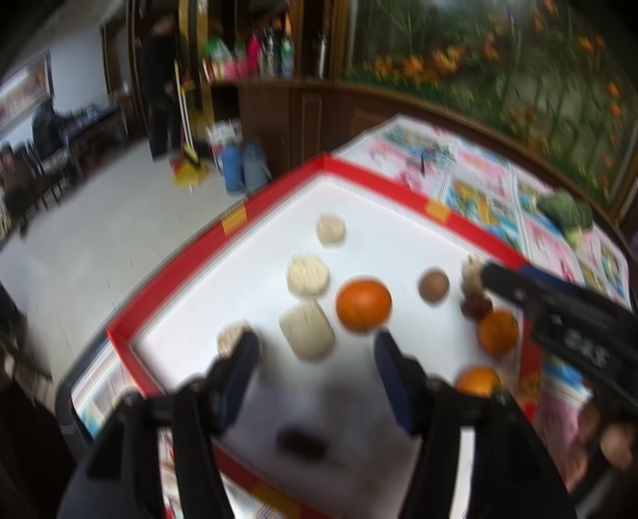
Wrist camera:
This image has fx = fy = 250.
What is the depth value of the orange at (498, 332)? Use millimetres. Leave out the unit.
130
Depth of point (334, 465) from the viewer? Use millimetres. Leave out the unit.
99
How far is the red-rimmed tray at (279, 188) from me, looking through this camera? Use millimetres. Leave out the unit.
207
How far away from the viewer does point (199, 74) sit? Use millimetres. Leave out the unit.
1191
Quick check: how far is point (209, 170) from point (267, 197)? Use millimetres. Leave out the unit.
1897
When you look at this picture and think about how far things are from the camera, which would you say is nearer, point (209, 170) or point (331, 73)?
point (331, 73)
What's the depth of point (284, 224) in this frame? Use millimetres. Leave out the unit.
206
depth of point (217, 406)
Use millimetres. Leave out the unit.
69
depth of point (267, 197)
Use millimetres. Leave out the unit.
198
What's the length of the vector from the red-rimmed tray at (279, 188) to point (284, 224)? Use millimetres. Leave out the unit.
34
